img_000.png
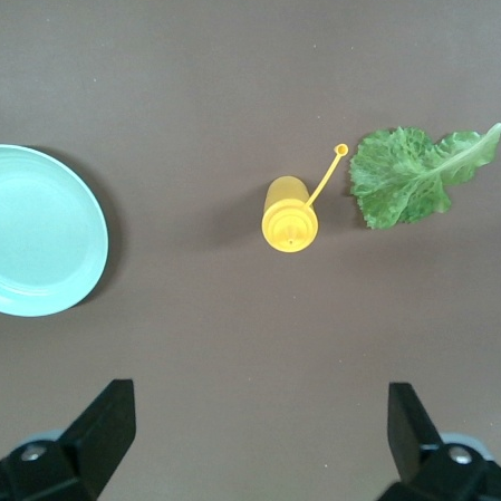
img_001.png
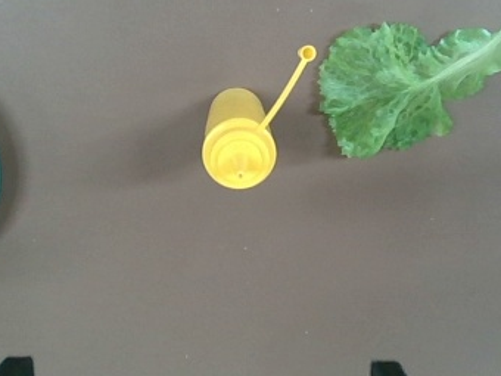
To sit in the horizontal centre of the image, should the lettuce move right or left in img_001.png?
left
